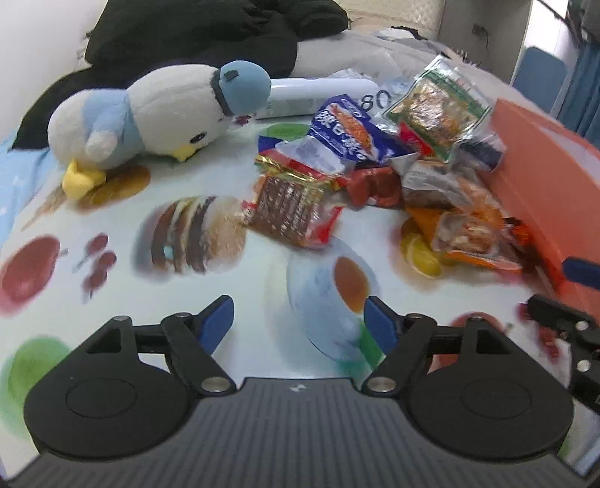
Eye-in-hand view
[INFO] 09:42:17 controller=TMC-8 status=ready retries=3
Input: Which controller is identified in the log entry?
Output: TMC-8
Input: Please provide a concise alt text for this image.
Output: A black gripper with blue-padded jaws faces a food-printed surface holding wrapped snacks and a plush toy.
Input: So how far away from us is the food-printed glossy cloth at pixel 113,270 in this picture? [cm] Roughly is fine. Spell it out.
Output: Nineteen centimetres.
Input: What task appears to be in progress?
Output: Possibly picking up or sorting packaged snacks.
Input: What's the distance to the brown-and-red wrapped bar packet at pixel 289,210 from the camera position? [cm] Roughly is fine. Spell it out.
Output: Twenty-three centimetres.
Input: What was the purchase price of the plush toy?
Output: The purchase price of the plush toy cannot be determined from the photo.
